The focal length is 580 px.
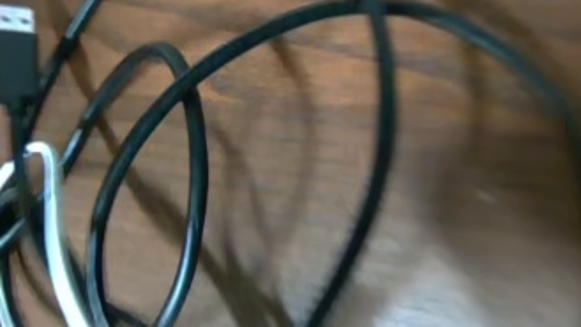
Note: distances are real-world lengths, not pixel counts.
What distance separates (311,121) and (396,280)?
5.4 centimetres

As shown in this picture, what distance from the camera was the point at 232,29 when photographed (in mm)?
191

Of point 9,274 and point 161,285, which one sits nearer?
point 161,285

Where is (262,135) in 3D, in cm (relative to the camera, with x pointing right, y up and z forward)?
(-0.8, 0.9, 18.2)

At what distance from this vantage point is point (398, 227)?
0.158 metres

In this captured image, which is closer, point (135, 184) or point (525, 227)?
point (525, 227)

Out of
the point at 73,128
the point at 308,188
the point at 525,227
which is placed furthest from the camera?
the point at 73,128

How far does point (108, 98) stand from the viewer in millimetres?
213

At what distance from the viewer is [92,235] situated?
0.197 m

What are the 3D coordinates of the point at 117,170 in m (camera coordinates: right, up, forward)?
(-0.057, -0.003, 0.196)

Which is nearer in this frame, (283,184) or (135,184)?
(283,184)

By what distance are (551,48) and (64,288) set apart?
0.558 feet

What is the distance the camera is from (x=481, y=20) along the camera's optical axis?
0.154 metres

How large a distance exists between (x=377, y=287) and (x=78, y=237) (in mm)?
115

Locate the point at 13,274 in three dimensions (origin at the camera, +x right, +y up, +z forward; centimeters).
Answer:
(-10.7, -4.3, 22.7)

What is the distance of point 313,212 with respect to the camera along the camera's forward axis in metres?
0.171

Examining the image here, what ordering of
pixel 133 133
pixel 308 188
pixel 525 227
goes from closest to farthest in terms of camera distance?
pixel 525 227
pixel 308 188
pixel 133 133

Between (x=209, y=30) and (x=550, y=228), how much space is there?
0.405 ft

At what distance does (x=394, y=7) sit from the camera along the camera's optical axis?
0.165 m

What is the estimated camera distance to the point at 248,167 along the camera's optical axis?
0.600ft

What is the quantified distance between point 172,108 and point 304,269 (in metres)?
0.072

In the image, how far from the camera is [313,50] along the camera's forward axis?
17.7 centimetres

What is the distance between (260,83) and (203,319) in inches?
3.04
